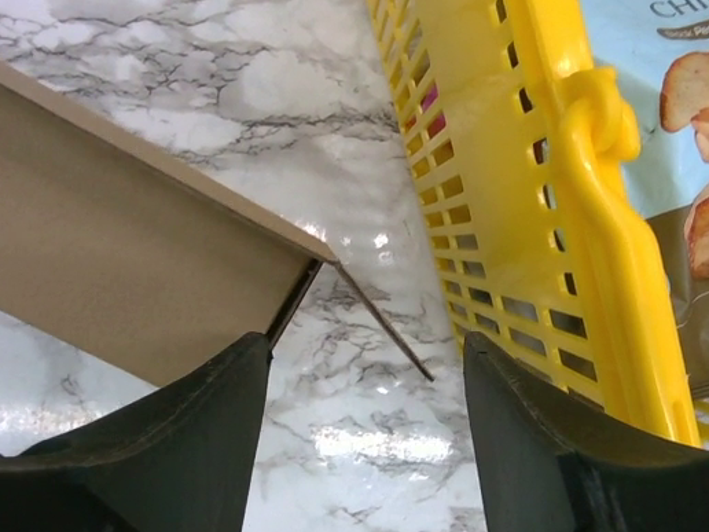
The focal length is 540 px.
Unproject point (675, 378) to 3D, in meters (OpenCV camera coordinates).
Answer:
(0.080, 0.028, 0.129)

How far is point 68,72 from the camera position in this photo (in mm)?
335

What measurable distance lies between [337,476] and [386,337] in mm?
98

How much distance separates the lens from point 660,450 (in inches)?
2.61

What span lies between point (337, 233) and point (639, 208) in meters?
0.196

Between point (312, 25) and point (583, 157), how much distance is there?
28.3cm

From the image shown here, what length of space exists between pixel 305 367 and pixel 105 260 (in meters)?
0.208

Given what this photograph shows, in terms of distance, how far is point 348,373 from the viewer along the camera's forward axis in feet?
1.182

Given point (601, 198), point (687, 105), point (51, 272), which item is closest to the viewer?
point (601, 198)

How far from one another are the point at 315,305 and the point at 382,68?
168 millimetres

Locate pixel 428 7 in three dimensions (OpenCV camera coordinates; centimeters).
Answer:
(3.3, -11.7, 24.3)

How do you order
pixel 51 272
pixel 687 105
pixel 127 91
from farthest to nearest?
pixel 127 91 > pixel 687 105 > pixel 51 272

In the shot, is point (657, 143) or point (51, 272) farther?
point (657, 143)

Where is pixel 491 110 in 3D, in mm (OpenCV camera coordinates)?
(53, -60, 205)

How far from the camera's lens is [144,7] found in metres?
0.343

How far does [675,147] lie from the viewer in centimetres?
20.0

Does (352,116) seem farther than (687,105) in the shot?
Yes

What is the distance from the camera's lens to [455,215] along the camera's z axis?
0.292 m

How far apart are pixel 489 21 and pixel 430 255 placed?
0.665 feet

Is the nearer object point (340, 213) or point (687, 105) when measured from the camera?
point (687, 105)

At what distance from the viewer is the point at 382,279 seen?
366mm

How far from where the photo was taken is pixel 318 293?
0.357 meters

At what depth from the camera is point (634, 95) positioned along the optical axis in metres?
0.200
